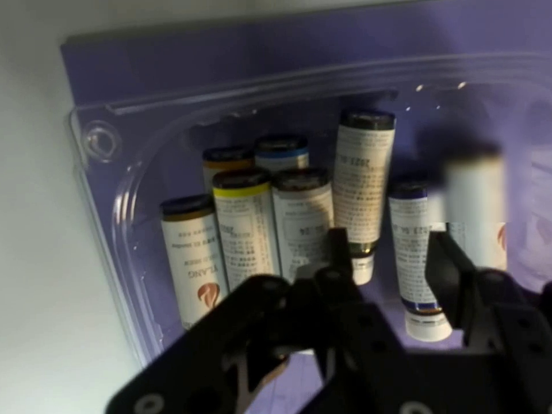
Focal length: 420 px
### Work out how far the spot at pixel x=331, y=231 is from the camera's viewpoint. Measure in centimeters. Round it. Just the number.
16

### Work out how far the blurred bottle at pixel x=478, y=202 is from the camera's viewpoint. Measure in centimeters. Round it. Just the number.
17

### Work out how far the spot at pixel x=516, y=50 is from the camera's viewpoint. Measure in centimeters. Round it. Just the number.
17

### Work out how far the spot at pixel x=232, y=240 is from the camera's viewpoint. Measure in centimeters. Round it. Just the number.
18

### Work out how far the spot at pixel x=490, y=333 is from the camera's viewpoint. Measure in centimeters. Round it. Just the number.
10

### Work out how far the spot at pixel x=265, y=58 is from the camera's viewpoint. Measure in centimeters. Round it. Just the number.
19

